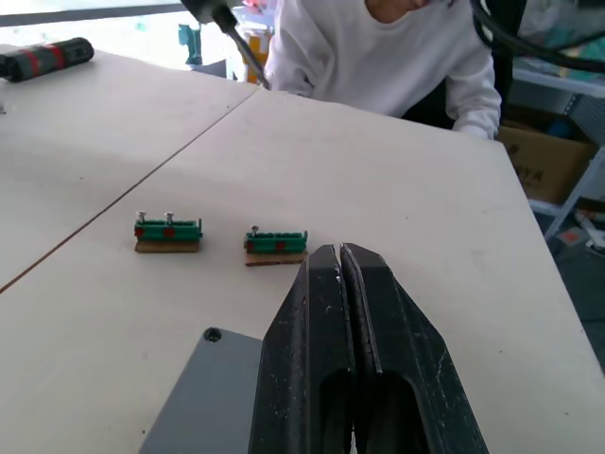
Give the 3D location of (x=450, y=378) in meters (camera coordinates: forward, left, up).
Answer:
(0.059, -0.023, -0.024)

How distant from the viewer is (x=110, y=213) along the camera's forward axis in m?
0.306

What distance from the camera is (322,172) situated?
16.25 inches

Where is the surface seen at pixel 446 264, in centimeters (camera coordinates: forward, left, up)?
(32.2, -12.3, -3.3)

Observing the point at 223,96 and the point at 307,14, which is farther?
the point at 307,14

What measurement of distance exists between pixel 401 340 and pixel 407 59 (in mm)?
850

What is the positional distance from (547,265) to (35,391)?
0.401 meters

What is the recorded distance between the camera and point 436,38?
0.771m

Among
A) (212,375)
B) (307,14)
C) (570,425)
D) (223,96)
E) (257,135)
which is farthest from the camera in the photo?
(307,14)

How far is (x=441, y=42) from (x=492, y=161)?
385 mm

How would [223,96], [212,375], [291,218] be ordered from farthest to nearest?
[223,96] → [291,218] → [212,375]

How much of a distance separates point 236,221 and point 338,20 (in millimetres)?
609

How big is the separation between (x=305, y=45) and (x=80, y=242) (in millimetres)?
659

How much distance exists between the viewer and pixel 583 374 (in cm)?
25.2

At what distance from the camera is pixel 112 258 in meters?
0.268

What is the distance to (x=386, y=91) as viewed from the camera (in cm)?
83.3

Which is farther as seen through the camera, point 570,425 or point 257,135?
point 257,135

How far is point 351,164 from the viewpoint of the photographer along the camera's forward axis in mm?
439

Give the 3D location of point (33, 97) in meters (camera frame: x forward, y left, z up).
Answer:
(0.458, 0.332, 0.158)

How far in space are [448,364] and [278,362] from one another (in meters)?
0.028

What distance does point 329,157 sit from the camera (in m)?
0.444

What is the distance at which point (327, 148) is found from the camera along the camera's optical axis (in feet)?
1.519

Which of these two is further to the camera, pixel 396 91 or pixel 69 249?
pixel 396 91
